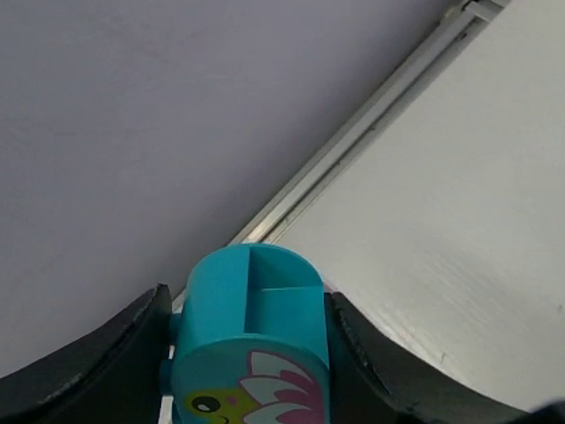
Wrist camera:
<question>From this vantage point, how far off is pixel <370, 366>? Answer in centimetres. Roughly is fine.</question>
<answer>Measured from the camera, pixel <370, 366> is 9 centimetres away.</answer>
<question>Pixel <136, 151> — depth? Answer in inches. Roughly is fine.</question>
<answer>Pixel <136, 151> lies at roughly 11 inches from the camera.</answer>
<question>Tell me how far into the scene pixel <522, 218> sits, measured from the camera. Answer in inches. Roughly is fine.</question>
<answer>Measured from the camera, pixel <522, 218> is 14 inches away.</answer>
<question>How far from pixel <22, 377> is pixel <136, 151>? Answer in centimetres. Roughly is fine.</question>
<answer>The real-world distance between pixel <136, 151> and pixel <22, 377> is approximately 22 centimetres.</answer>
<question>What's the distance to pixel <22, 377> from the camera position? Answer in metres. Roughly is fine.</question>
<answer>In this image, the depth of pixel <22, 377> is roughly 0.08 metres.</answer>
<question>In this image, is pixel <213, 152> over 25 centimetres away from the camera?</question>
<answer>Yes.</answer>
